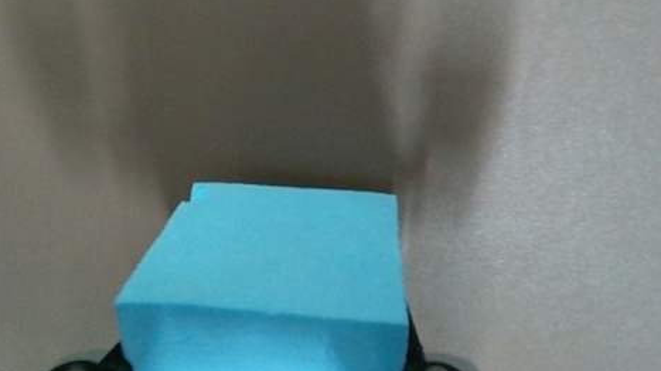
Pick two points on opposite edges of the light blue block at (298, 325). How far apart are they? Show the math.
Real span ≈ 5.9 cm
Edges: (119, 325), (406, 325)
Span in pixels = 406 − 119 = 287 px
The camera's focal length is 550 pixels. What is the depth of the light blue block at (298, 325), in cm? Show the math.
Distance = focal length × real span / span in pixels = 550 × 5.9 / 287 = 11.3 cm
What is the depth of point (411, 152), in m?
0.160
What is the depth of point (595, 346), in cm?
17.0
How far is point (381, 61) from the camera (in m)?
0.153
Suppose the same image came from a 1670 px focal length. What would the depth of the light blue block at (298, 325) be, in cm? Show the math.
Distance = focal length × real span / span in pixels = 1670 × 5.9 / 287 = 34.3 cm
